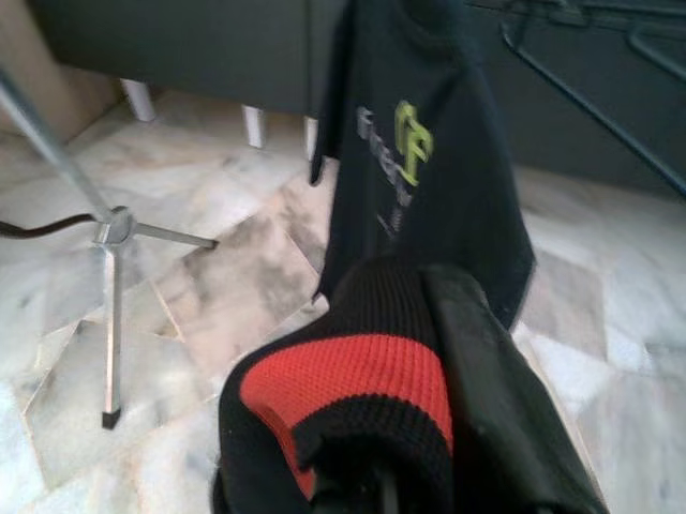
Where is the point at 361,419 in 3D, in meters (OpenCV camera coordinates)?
(0.003, 0.026, 0.066)

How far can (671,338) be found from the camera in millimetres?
1017

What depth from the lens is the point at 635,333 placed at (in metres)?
1.021

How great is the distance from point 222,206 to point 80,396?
572 millimetres

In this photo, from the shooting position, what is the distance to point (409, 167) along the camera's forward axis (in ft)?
1.111

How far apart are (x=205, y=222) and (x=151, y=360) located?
0.402 metres

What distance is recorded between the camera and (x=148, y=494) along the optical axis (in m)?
0.755

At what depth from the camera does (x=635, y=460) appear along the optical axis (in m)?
0.838

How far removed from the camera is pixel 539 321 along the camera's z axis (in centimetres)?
102.9

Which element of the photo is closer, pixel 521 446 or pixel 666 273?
pixel 521 446

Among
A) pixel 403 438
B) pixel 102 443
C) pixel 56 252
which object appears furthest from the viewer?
pixel 56 252

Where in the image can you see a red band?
(343, 392)

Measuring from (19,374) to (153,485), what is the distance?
38.4 cm

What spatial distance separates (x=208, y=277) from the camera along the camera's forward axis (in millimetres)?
1042

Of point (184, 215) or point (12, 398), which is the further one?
point (184, 215)

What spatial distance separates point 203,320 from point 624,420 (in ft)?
3.014

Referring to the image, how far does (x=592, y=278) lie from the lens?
1119 mm

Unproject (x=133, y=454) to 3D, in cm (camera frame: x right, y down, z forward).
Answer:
(-38.9, 37.5, 79.3)
